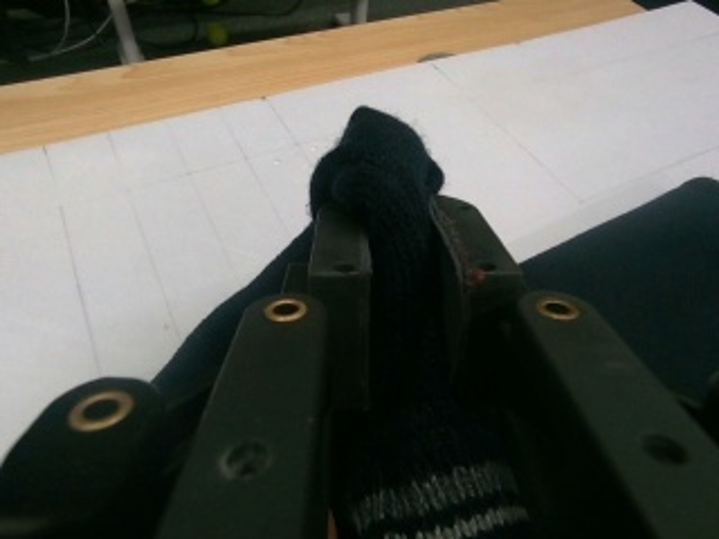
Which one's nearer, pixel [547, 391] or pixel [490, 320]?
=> Pixel [547, 391].
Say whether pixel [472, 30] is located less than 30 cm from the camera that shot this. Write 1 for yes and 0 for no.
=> 0
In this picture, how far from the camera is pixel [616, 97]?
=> Approximately 32.9 cm.
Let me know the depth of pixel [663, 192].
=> Approximately 27.3 cm.
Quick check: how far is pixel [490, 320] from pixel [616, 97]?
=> Approximately 31.6 cm.
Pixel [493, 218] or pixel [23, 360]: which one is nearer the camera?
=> Pixel [23, 360].
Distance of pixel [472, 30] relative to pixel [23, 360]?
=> Approximately 38.6 cm.
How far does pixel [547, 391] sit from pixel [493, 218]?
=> Approximately 19.5 cm.
